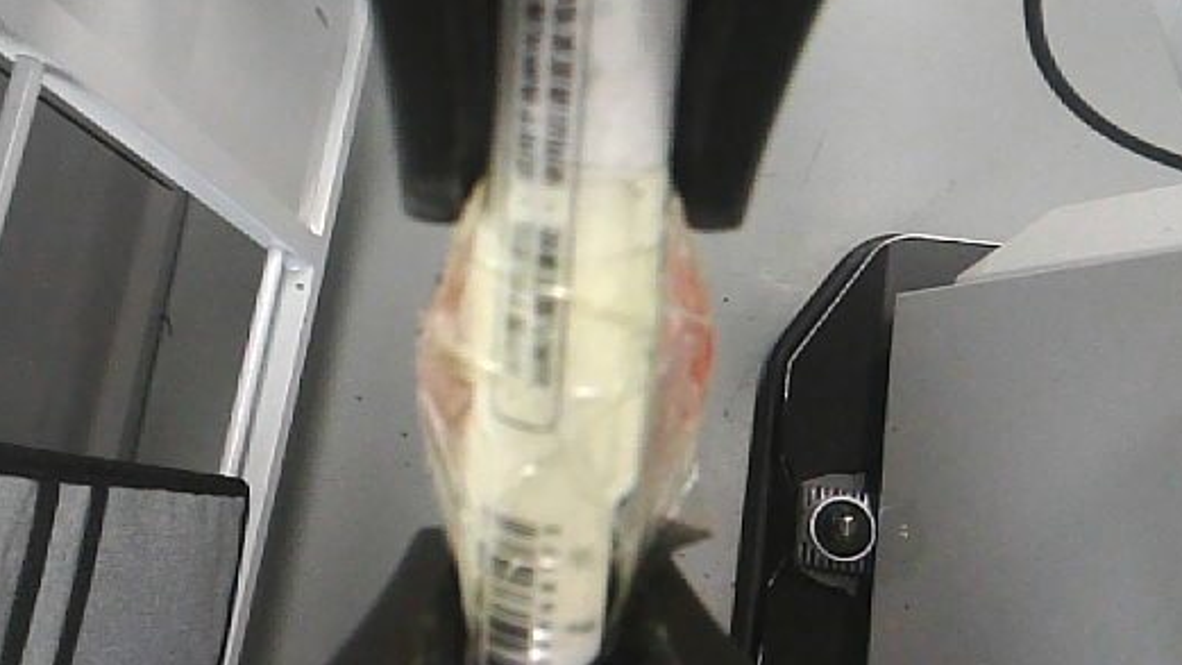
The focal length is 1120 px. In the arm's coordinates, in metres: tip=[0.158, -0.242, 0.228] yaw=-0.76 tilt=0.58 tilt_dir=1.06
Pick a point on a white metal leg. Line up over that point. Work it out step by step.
White metal leg: at (7, 148)
Where the gripper would land: (537, 615)
Gap right in the image ≈ -0.215 m
Gap up in the image ≈ 0.131 m
Image right, in the arm's axes = (cos(yaw), sin(yaw)) = (cos(-0.76), sin(-0.76)) = (0.725, -0.689)
Image up, in the arm's axes = (-sin(yaw), cos(yaw)) = (0.689, 0.725)
Move = gap right × image right + gap up × image up = -0.215 × (0.725, -0.689) + 0.131 × (0.689, 0.725) = (-0.066, 0.243) m
New position = tip + move = (0.158, -0.242) + (-0.066, 0.243) = (0.092, 0.001) m
Distance to move = √((-0.066)² + 0.243²) = 0.252 m
Lined up to begin with (within 0.02 m)? 0.252 ≥ 0.02, so no
